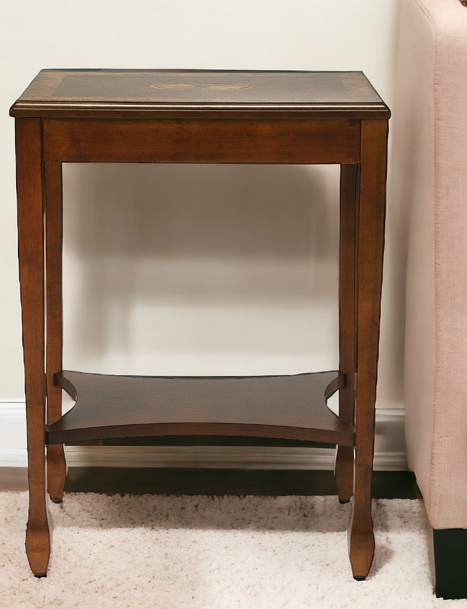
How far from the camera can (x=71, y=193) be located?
1456mm

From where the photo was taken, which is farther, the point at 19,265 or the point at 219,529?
the point at 219,529

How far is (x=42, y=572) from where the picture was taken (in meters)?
1.23

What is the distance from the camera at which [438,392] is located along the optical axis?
1.12m

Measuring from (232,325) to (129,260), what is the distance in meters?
0.22

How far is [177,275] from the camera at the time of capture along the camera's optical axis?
1499mm

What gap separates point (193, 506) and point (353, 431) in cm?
37

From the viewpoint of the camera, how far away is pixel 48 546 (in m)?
1.23

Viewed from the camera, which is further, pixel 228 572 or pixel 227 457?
pixel 227 457

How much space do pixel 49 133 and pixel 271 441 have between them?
2.50 ft

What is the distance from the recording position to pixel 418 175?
1.17m

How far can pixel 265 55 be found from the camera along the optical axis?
1.42 meters

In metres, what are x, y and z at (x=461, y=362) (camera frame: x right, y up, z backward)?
(0.30, -0.08, -1.11)

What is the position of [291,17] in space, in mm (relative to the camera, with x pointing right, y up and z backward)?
(98, 489, -1403)

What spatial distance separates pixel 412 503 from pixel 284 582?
1.07 feet

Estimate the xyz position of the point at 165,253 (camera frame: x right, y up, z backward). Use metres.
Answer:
(-0.12, 0.09, -1.49)

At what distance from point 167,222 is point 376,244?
1.54 ft

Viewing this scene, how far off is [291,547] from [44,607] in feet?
1.28

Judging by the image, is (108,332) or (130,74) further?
(108,332)

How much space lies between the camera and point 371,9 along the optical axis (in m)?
1.40

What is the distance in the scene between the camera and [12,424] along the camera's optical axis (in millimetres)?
1580
